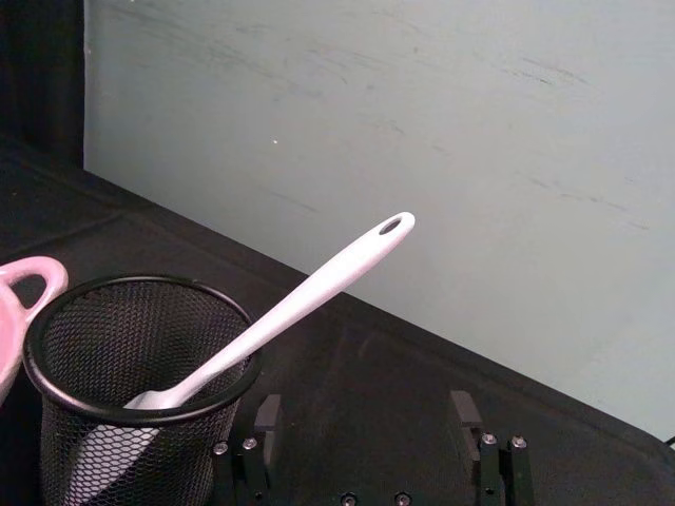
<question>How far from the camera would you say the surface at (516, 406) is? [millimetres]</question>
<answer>362 mm</answer>
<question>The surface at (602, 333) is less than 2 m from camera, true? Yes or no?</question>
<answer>yes</answer>
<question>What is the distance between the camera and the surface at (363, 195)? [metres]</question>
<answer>0.718 m</answer>
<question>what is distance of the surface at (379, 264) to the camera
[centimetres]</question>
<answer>75.7 cm</answer>
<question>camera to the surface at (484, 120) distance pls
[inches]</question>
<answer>24.3 in</answer>
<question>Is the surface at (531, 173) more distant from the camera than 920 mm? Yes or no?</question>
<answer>no</answer>
